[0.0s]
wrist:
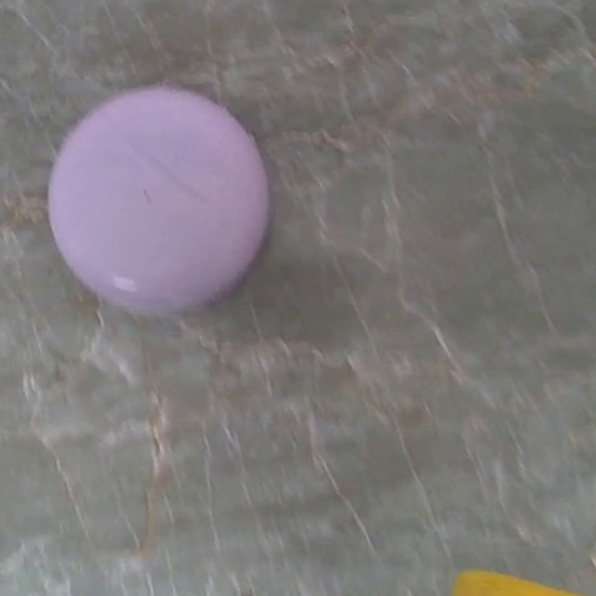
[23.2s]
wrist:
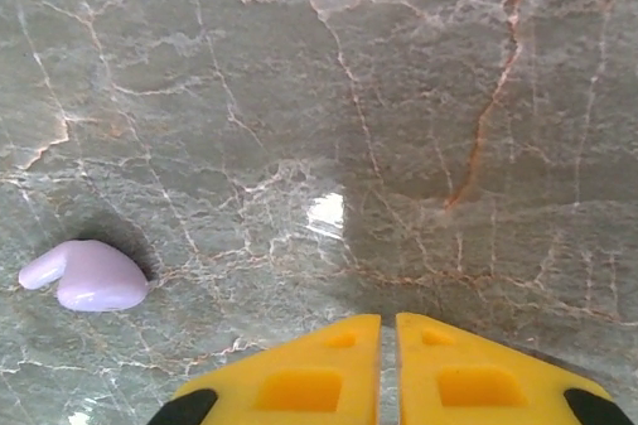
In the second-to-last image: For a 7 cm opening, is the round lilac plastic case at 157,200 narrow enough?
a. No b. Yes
b
